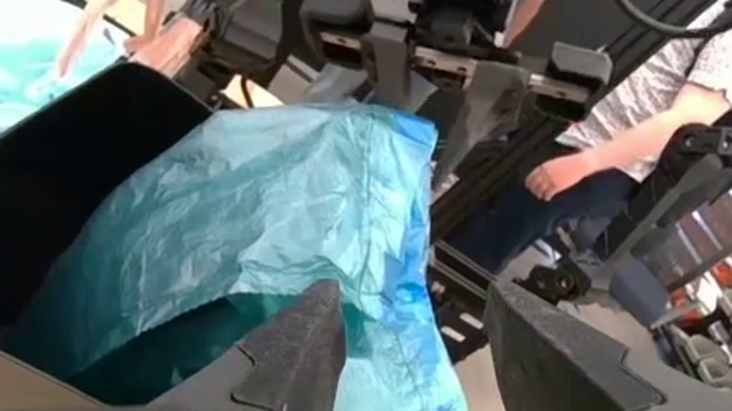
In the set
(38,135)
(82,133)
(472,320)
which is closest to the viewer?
(38,135)

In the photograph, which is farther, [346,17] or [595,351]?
[346,17]

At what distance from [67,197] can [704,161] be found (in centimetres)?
62.4

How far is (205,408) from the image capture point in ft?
0.189

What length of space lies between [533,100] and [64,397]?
0.281 meters

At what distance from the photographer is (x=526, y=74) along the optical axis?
29.6 centimetres

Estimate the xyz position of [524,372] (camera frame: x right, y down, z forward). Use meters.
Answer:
(0.026, 0.027, 0.086)

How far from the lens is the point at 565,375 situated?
0.072 metres

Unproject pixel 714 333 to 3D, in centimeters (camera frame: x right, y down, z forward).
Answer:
(194.9, 71.3, 290.0)

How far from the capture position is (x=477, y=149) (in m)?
0.659

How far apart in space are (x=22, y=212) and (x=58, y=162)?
31mm

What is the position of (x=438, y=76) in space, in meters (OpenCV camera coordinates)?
(0.044, -0.079, 0.325)

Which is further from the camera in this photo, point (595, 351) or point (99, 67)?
point (99, 67)

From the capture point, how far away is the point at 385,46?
31.1 cm

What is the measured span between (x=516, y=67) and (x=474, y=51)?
2.8 centimetres

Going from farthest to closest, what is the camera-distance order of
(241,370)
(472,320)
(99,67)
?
(472,320) > (99,67) > (241,370)

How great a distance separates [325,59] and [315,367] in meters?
0.309

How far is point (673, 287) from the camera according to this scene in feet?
7.680

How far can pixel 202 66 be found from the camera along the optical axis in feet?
2.115

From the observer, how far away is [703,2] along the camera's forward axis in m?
0.519

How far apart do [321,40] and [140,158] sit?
13.8 centimetres

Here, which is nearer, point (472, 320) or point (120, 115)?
point (120, 115)

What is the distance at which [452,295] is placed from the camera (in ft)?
2.725
